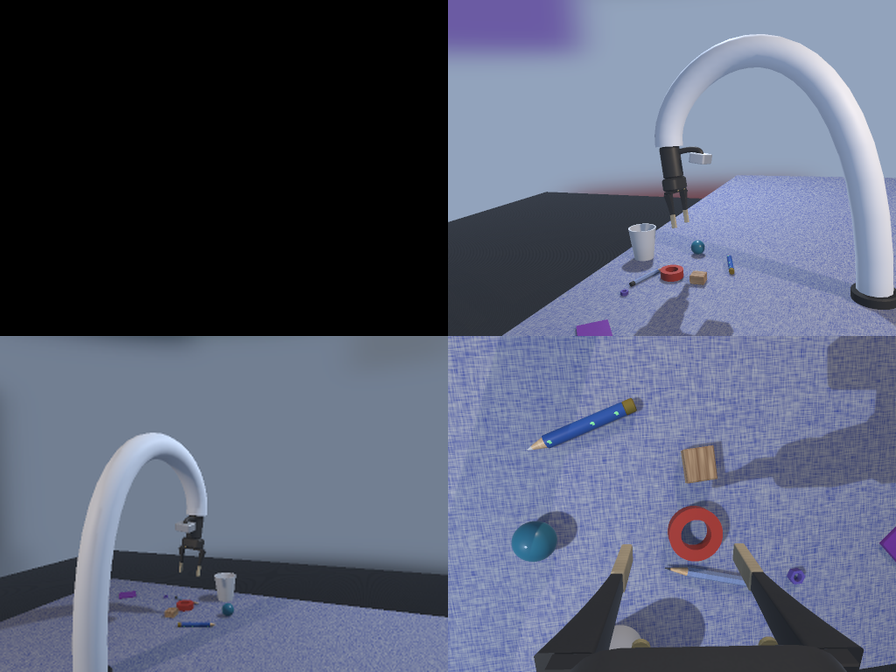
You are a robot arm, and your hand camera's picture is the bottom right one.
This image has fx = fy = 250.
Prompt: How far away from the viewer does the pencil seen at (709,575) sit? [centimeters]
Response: 27.9 cm.

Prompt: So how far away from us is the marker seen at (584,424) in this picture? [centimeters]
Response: 24.3 cm.

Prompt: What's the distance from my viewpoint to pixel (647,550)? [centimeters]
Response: 27.9 cm.

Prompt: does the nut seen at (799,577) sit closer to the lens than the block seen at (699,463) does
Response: No.

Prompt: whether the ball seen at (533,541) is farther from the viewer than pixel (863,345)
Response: No.

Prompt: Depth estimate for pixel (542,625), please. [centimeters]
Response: 27.7 cm.

